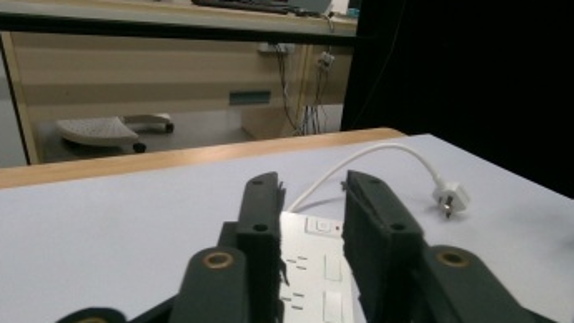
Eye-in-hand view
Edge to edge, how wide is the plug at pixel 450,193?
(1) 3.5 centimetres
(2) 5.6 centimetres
1
